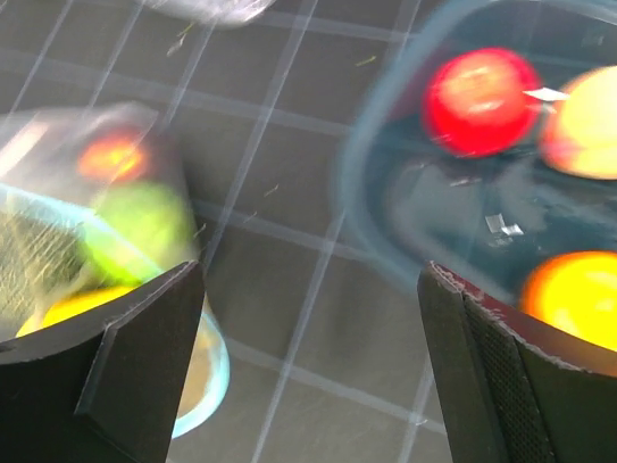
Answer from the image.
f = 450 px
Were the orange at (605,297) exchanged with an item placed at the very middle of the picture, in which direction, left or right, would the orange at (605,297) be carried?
left
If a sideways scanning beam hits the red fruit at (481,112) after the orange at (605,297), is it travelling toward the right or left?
left
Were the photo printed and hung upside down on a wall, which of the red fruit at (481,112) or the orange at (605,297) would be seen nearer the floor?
the red fruit
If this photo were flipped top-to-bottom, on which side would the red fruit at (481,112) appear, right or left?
right
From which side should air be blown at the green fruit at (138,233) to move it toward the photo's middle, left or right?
left
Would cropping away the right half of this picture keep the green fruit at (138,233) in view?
yes
